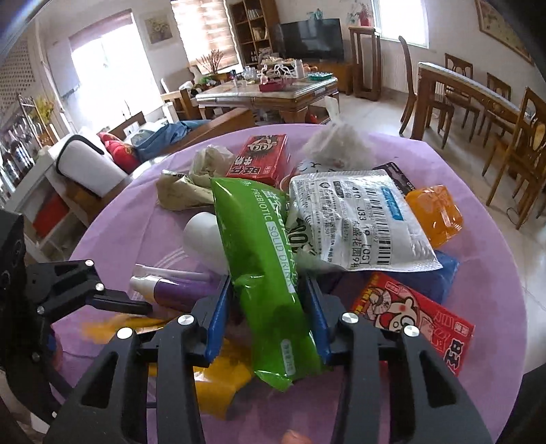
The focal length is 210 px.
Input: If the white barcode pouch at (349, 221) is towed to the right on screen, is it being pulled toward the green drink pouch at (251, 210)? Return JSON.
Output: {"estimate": "no"}
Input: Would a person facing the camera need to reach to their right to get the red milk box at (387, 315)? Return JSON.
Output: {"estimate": "no"}
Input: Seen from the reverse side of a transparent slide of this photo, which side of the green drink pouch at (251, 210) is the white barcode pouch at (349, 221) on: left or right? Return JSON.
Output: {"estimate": "left"}
